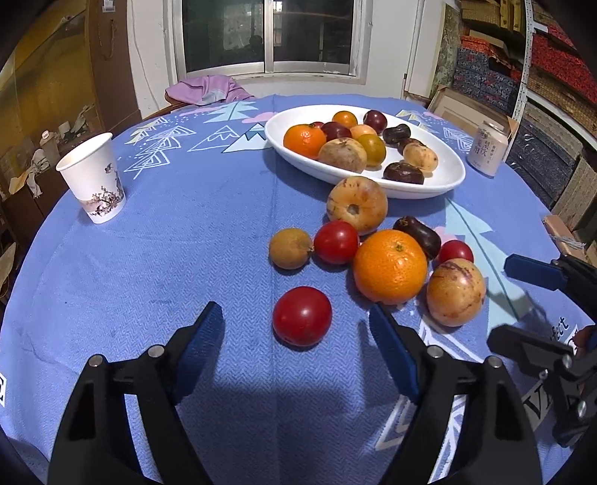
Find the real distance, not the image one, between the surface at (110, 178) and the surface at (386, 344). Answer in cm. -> About 27.2 cm apart.
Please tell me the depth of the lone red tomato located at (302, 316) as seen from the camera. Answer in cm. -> It's about 10.8 cm away.
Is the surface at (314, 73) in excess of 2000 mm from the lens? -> No
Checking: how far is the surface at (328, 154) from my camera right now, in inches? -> 7.7 in from the camera.
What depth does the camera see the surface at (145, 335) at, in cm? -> The depth is 11.5 cm.
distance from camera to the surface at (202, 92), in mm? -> It's 824 mm away.
